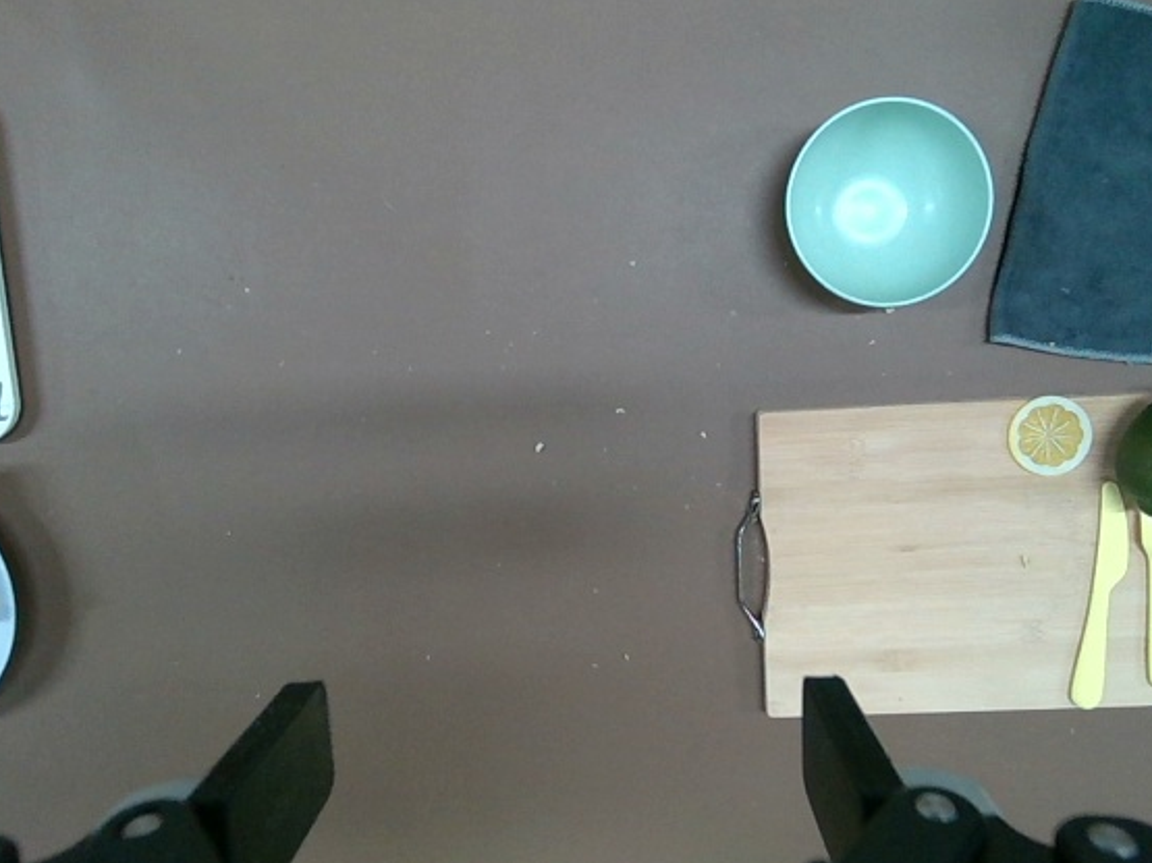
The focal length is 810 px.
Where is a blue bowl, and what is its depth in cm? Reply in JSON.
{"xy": [891, 187], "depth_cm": 55.2}
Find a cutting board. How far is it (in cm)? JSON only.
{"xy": [928, 563], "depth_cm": 58.9}
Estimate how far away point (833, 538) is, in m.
0.589
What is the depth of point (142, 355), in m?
0.603
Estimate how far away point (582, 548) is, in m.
0.610
